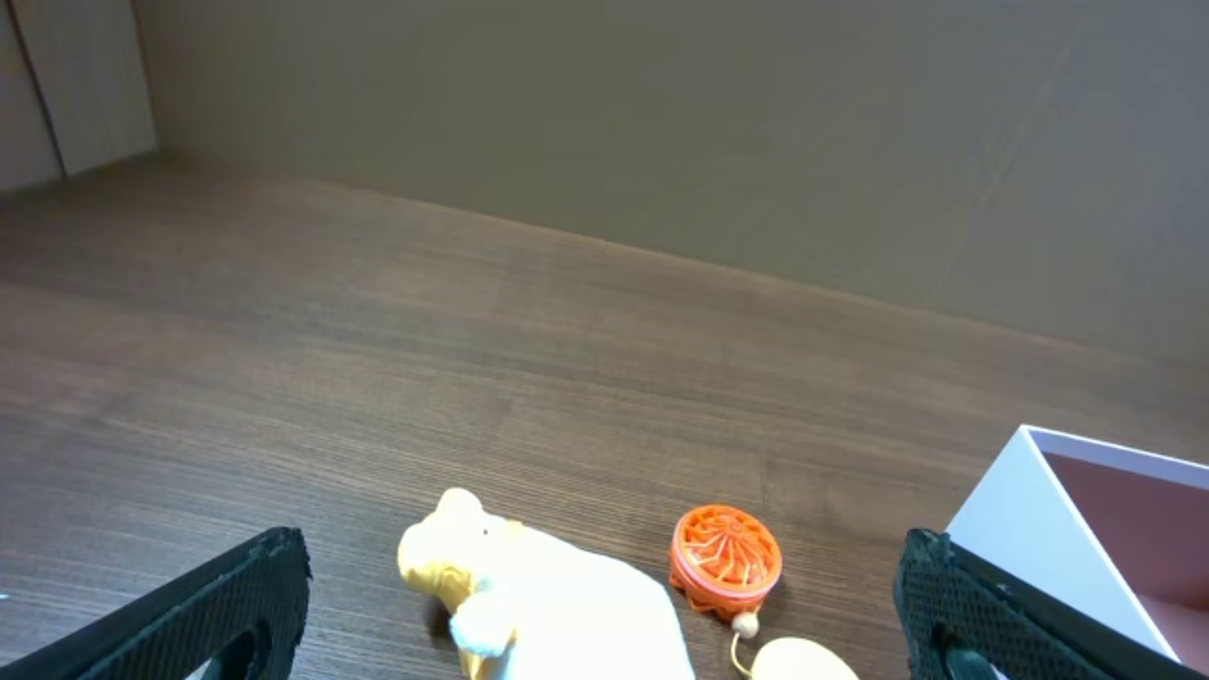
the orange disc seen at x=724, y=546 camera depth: 29 centimeters
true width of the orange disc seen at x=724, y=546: 5 centimeters
